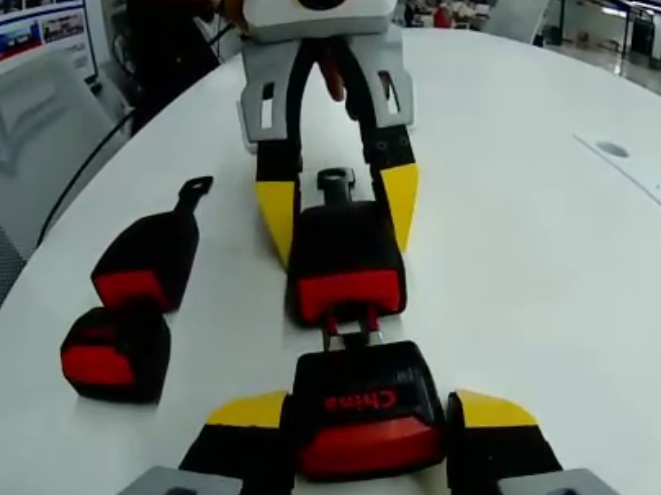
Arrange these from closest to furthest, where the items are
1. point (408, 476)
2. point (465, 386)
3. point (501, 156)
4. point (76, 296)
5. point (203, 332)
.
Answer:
point (408, 476)
point (465, 386)
point (203, 332)
point (76, 296)
point (501, 156)

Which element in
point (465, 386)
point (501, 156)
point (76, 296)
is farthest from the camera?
point (501, 156)

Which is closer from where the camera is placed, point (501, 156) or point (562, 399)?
point (562, 399)

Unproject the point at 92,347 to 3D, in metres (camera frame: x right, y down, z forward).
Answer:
(-0.103, 0.042, 0.119)

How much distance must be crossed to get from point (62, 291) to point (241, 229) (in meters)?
0.146

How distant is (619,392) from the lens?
0.335 ft

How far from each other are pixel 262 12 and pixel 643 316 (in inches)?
9.74

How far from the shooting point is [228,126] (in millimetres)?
413

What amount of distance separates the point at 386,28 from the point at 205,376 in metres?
0.197

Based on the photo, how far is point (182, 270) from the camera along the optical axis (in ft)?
0.587

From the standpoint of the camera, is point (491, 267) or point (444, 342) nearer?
point (444, 342)

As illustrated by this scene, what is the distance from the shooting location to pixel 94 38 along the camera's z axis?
5.516ft

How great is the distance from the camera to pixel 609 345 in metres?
0.122

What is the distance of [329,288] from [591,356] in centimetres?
12.6

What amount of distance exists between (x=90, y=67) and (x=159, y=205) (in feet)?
8.058

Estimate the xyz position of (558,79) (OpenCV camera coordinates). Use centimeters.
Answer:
(47.0, -35.6, 54.6)

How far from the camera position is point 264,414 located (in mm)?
90

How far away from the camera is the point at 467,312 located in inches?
6.03

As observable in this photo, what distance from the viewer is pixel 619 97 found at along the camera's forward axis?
47.9cm

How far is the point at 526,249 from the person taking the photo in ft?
0.597

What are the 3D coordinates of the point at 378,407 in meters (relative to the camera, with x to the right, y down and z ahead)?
(0.014, 0.049, 0.098)

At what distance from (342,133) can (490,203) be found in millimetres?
182

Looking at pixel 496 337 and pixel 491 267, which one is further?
pixel 491 267
